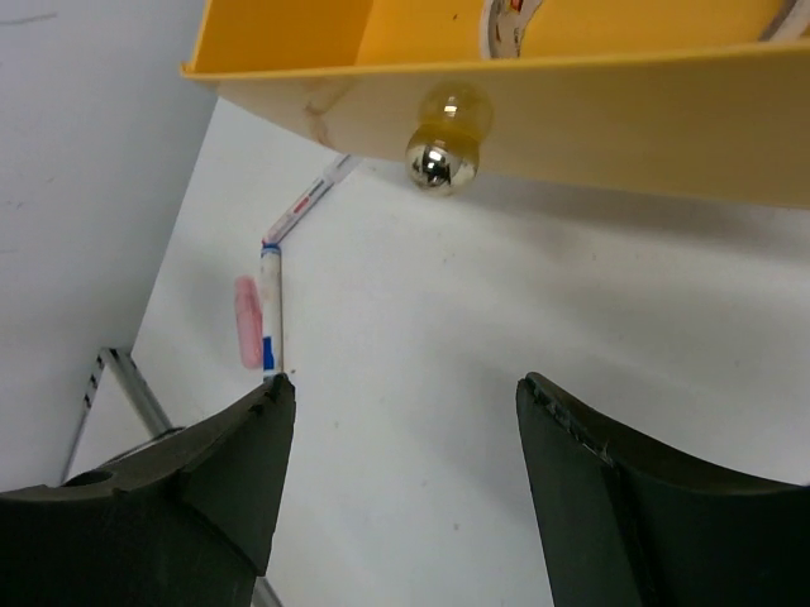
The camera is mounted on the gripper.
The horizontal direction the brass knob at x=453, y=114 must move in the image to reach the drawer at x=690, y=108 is right.
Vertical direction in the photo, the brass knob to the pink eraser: down.
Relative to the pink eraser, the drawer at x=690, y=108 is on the right in the image.
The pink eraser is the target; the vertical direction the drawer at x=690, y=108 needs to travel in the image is down.
